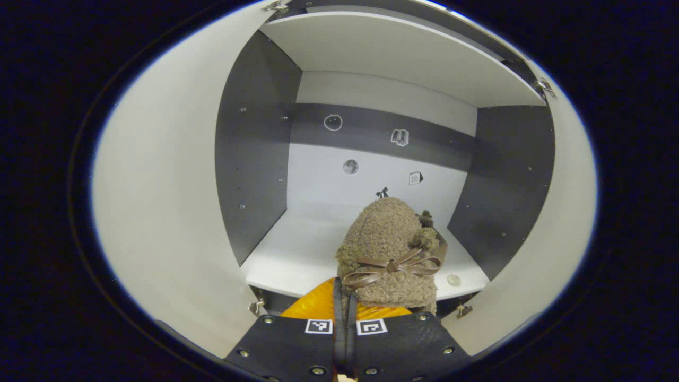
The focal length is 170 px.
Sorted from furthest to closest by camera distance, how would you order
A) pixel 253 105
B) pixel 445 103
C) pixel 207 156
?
1. pixel 445 103
2. pixel 253 105
3. pixel 207 156

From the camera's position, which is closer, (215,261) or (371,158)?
(215,261)

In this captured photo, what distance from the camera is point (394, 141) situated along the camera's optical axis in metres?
0.368

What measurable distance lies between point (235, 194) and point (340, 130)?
0.892ft

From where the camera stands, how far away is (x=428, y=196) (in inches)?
16.34

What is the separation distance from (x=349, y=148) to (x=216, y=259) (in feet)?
1.172

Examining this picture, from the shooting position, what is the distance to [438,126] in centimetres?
34.4

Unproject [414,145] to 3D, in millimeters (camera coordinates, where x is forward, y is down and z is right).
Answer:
(368, -130, 181)

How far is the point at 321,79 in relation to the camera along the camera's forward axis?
31.6 cm

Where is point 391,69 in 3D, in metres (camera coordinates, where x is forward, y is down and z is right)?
(0.266, -0.310, 0.115)

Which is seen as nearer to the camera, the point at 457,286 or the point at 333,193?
the point at 457,286

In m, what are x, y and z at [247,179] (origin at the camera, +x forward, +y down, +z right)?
(0.238, -0.025, -0.146)

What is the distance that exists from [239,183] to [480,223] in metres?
0.515

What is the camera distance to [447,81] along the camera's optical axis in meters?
0.242

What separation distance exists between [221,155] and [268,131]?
0.421ft

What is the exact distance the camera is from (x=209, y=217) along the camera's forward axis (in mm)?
151

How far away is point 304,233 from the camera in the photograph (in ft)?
1.240

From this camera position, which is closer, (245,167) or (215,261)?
(215,261)

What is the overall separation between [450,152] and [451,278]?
0.347 metres

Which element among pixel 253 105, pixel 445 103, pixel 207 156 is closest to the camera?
pixel 207 156

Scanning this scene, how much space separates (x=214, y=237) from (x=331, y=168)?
0.997 feet

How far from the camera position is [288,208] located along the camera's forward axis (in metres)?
0.449

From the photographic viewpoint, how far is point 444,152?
0.367 m
